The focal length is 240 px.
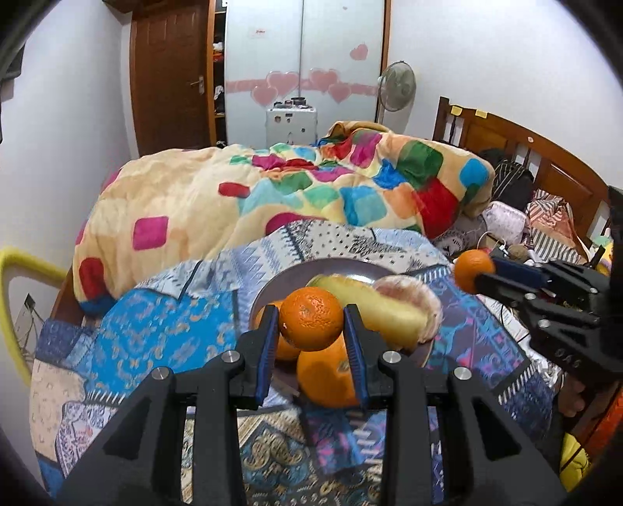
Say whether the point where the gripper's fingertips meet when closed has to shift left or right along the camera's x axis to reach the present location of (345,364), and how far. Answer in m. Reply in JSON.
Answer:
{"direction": "right", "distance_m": 0.023}

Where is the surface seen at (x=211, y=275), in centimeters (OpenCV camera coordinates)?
(-18.0, 4.4, 40.2)

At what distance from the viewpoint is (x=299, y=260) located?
394 millimetres

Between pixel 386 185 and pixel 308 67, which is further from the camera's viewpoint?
pixel 308 67

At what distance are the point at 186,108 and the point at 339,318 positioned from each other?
2.623 meters

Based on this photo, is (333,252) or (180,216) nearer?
(333,252)

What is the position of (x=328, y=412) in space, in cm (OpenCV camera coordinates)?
(1.4, 14.3, 17.6)

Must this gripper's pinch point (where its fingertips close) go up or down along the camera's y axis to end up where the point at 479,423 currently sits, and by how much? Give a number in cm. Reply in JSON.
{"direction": "down", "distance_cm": 1.9}

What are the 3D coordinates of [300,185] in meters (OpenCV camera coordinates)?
(-0.033, -0.179, 0.634)

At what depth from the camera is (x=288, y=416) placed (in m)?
0.173

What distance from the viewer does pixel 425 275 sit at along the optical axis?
317 millimetres

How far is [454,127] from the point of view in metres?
1.233

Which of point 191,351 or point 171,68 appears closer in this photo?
point 191,351

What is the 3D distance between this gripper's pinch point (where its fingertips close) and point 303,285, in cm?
16.5

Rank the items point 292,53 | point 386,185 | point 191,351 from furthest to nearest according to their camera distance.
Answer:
point 292,53
point 386,185
point 191,351

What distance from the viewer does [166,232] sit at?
435 mm

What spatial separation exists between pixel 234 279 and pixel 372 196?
0.398m

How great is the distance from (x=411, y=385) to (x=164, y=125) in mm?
2744

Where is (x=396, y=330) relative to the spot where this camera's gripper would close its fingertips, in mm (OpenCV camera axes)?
(62, 24, 32)

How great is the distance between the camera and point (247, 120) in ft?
5.561

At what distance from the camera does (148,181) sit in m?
0.521

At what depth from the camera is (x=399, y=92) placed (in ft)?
4.534

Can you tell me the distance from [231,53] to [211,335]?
2012 mm

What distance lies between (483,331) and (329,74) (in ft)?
6.945

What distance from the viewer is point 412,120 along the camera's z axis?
5.318ft

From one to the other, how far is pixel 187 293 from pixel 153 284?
65mm

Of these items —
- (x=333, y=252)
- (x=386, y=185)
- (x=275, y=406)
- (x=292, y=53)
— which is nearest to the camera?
(x=275, y=406)
